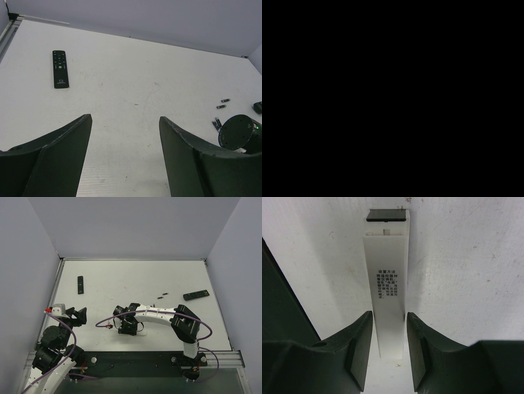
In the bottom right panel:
Find the depth of the white remote at (387, 271). In centimeters, please. Answer in JSON.
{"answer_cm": 11.1}
Quick one: the spot at pixel (457, 313) nearer the lens than the spot at pixel (353, 208)? Answer in JSON.
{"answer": false}
Which of these is closer to the viewer: the spot at pixel (320, 326) or the spot at pixel (387, 252)? Answer in JSON.
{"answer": "spot at pixel (387, 252)"}
the depth at the spot at pixel (361, 275), in centimeters? Answer in JSON.
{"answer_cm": 15.0}
Which is at a greater distance from the camera, the spot at pixel (397, 253) or the spot at pixel (307, 234)? Answer in JSON.
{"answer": "spot at pixel (307, 234)"}
